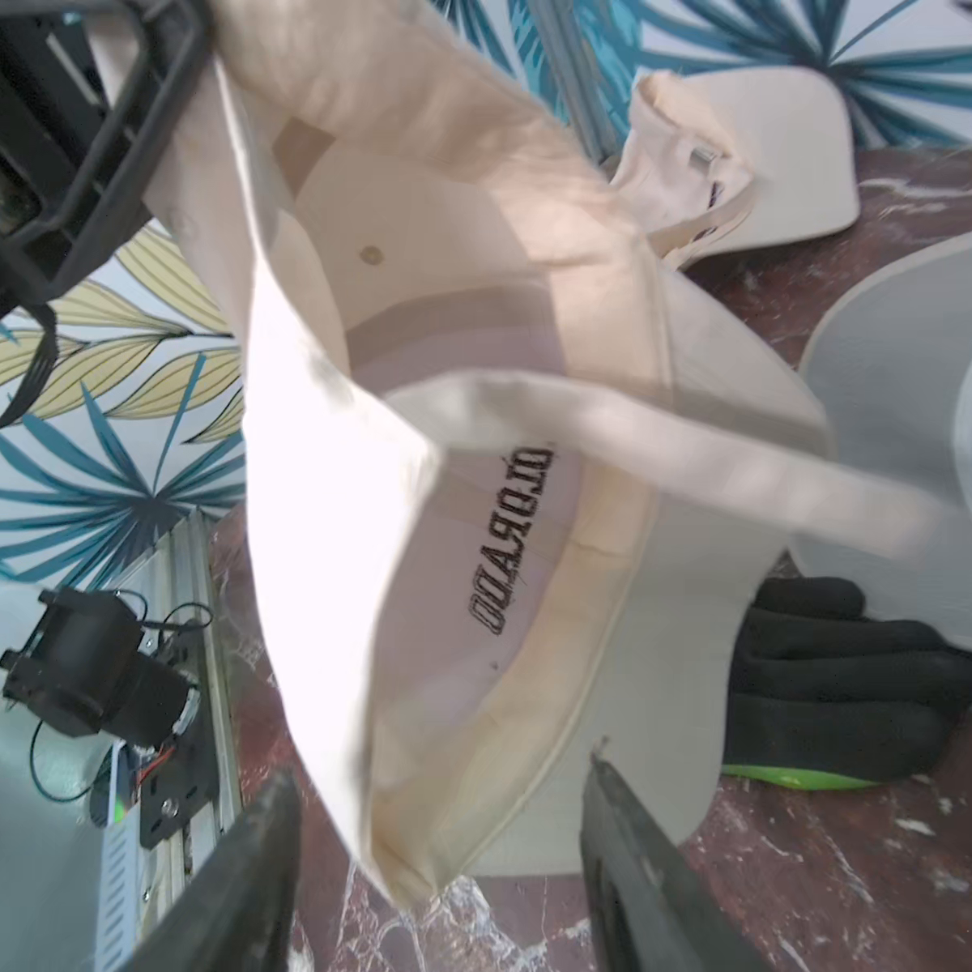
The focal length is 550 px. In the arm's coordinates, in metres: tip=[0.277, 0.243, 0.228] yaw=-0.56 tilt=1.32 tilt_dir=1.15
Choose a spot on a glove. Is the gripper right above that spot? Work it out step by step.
Glove: pixel (852, 693)
Going straight down, the gripper lands: below the image
Offset right in the image: about 0.100 m
Offset up in the image: about 0.082 m
Image right, in the arm's axes = (cos(yaw), sin(yaw)) = (cos(-0.56), sin(-0.56)) = (0.847, -0.531)
Image up, in the arm's axes = (-sin(yaw), cos(yaw)) = (0.531, 0.847)
Move = offset right * image right + offset up * image up = 0.100 * (0.847, -0.531) + 0.082 * (0.531, 0.847) = (0.128, 0.016) m
Target = tip + move = (0.277, 0.243) + (0.128, 0.016) = (0.405, 0.259) m
Distance to move = sqrt(0.128^2 + 0.016^2) = 0.129 m
Lined up (within 0.02 m)? 0.129 >= 0.02, so no
